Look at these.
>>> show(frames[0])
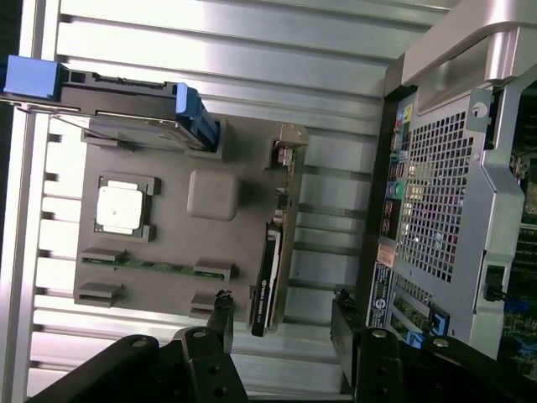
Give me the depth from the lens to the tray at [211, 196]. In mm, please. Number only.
196
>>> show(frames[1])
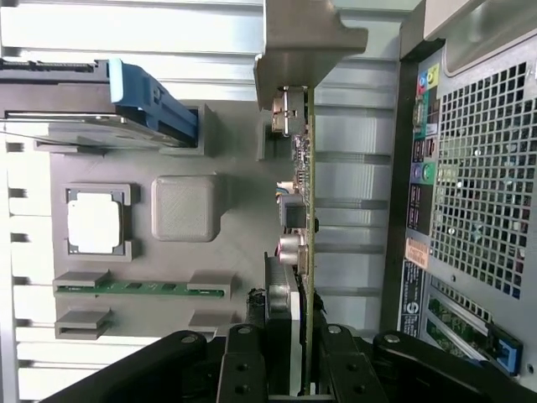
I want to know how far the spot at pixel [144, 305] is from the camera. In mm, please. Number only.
291
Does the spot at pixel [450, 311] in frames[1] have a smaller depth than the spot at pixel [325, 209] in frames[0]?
Yes.
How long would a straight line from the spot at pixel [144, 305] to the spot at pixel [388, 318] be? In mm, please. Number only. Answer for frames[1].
214
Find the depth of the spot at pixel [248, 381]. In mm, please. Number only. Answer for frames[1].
79
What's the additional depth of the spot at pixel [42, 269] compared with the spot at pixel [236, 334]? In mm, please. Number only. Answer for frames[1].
193
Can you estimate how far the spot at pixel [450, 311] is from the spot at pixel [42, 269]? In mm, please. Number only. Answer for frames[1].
337
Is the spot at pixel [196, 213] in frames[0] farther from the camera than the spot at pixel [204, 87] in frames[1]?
No.
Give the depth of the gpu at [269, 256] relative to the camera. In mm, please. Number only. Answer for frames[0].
264
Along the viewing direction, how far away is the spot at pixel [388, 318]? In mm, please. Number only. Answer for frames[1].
284
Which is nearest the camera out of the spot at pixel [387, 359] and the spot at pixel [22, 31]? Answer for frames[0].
spot at pixel [387, 359]
